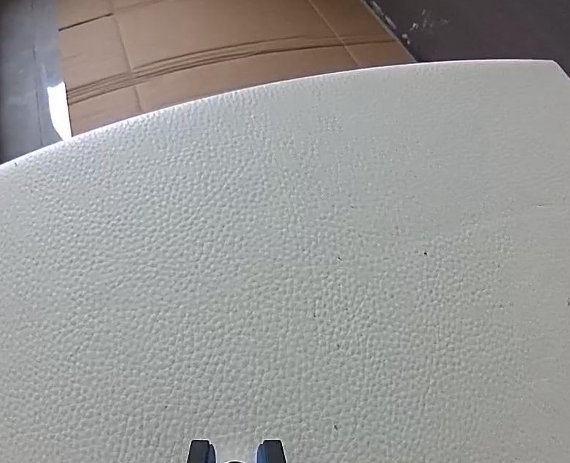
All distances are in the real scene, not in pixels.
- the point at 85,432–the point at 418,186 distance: 0.142 m
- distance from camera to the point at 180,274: 0.138 m
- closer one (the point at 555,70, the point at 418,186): The point at 418,186
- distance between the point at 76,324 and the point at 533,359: 0.156 m
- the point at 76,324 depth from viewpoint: 0.126 m
